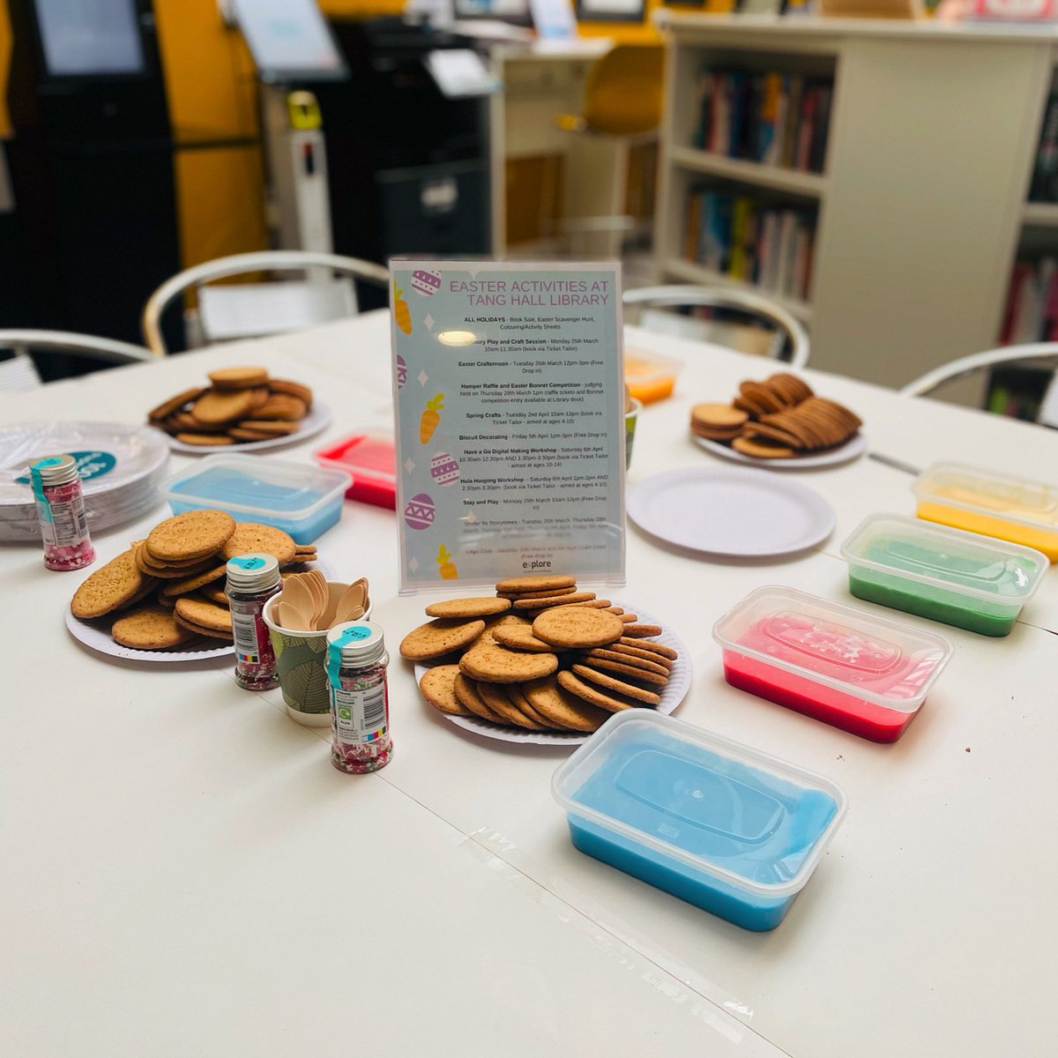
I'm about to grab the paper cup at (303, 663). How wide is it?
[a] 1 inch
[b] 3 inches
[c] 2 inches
b
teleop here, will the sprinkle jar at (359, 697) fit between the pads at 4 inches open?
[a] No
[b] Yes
b
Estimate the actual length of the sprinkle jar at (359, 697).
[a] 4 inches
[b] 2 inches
a
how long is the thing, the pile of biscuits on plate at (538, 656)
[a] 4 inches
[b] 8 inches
b
